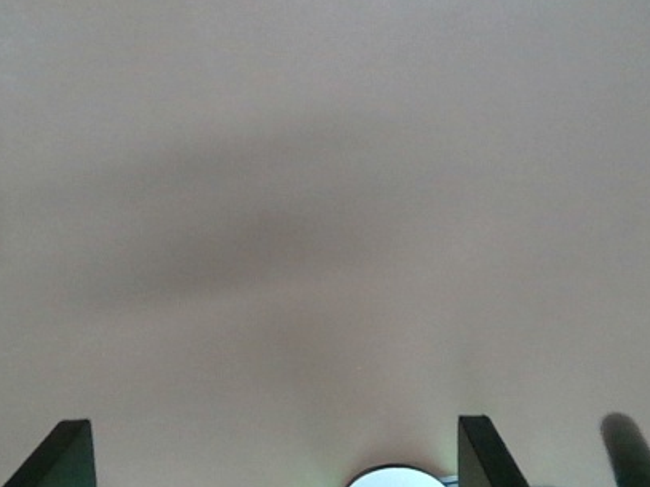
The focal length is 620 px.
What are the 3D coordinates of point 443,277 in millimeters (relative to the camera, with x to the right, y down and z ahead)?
(127, 35, 672)

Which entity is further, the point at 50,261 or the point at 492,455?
the point at 50,261

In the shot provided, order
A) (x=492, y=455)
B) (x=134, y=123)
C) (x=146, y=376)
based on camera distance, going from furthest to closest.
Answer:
(x=146, y=376), (x=134, y=123), (x=492, y=455)

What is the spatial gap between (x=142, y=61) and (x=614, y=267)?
53.3 centimetres

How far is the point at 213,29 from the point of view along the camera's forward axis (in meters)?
0.59

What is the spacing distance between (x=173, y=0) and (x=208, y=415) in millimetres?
470

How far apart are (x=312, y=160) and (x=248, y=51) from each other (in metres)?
0.12

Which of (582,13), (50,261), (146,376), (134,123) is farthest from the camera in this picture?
(146,376)

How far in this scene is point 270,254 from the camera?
2.199 ft

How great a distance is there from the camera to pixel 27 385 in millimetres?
742

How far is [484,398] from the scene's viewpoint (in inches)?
28.47

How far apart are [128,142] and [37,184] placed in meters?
0.11

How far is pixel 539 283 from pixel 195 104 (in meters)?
0.41

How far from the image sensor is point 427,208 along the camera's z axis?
2.116ft

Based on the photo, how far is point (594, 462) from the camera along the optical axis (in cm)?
74.8

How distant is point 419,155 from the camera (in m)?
0.62

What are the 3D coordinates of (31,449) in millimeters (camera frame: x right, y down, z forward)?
(-365, 255, 775)

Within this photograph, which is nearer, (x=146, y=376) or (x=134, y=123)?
(x=134, y=123)

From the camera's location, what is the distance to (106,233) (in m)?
0.67

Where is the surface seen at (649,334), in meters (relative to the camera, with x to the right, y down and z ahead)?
(0.355, 0.099, 0.686)

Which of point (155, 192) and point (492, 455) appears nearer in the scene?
point (492, 455)

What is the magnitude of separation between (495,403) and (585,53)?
0.40 meters

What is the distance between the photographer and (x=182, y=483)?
0.78m
